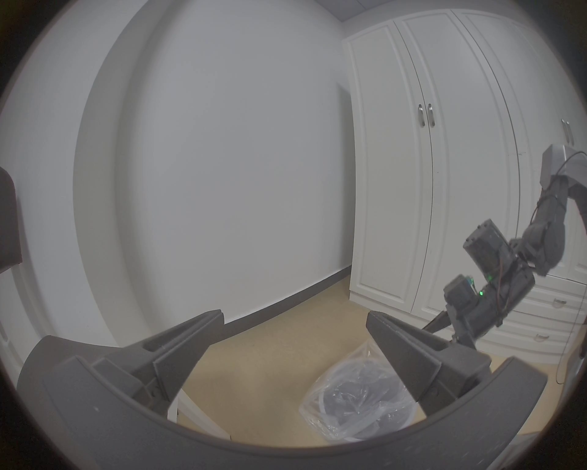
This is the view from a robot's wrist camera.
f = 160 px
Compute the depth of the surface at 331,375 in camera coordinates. 0.309 meters.
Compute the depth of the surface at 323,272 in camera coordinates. 1.095 meters.
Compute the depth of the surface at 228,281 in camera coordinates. 0.660 meters.
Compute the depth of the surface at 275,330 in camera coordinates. 0.751 meters.
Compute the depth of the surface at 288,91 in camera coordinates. 0.683 meters.
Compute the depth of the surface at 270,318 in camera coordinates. 0.837 meters.
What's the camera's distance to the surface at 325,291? 1.116 meters.
